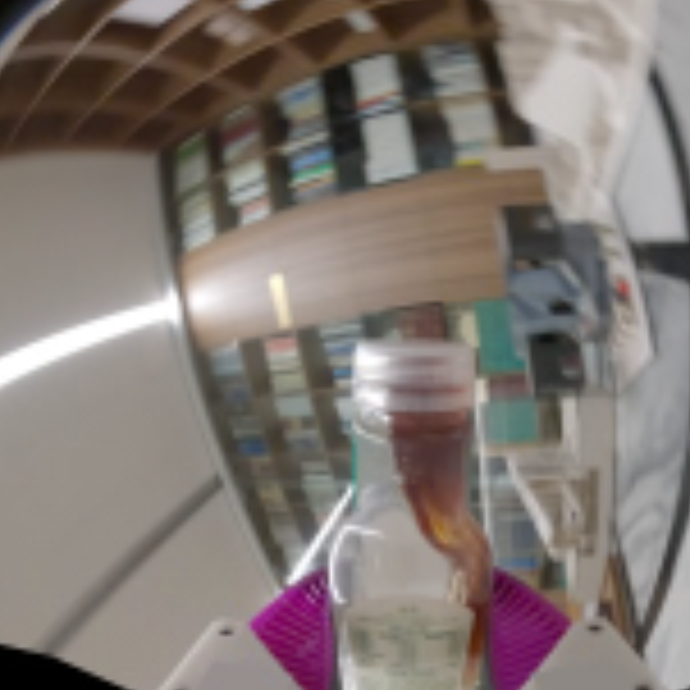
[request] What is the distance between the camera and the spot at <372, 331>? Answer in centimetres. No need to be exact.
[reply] 246 cm
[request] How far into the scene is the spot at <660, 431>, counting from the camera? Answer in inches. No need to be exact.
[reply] 16 in
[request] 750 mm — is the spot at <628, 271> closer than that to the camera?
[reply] Yes
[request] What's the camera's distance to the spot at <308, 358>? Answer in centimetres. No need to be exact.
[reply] 267 cm
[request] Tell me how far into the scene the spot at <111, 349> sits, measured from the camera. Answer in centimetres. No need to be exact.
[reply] 252 cm
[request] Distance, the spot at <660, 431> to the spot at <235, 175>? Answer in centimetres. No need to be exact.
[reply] 279 cm
